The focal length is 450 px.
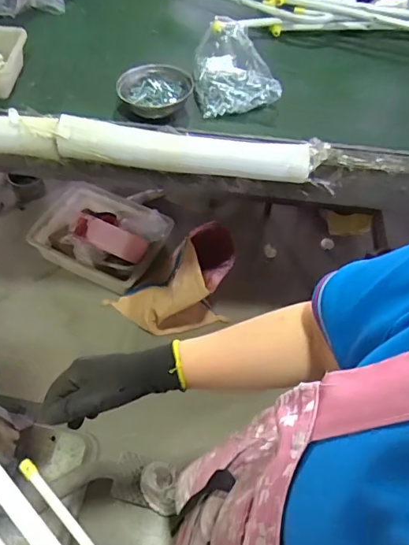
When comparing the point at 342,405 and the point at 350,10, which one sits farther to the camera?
the point at 350,10

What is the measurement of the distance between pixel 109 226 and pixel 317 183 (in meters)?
0.93

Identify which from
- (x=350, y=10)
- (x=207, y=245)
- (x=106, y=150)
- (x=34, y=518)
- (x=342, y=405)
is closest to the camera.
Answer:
(x=342, y=405)

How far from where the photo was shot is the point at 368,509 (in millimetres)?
201

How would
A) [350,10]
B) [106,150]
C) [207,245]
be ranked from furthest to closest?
[207,245] > [350,10] > [106,150]

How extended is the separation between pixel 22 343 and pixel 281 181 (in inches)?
41.73

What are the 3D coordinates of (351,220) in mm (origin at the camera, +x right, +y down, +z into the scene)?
(590, -208, 1923)

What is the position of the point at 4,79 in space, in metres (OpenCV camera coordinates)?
(-0.412, -0.396, 0.907)

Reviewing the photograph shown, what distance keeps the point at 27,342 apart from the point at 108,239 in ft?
1.55

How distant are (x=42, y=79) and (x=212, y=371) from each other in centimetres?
84.1

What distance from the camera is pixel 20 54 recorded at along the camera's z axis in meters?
0.99

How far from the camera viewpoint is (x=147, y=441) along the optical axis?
51.78 inches

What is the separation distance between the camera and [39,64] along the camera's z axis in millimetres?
1030

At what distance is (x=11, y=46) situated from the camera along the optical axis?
0.99 m

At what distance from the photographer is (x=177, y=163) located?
0.90 m

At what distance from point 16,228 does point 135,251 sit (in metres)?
0.64

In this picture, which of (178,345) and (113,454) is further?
(113,454)

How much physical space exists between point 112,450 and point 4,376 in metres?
0.48

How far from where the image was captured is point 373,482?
20.6cm

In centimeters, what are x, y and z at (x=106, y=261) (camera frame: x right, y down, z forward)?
(-37.4, -3.9, 169.9)

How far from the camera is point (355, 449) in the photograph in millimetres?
220

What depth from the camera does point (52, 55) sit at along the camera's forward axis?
1079mm

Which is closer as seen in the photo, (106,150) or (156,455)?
(106,150)
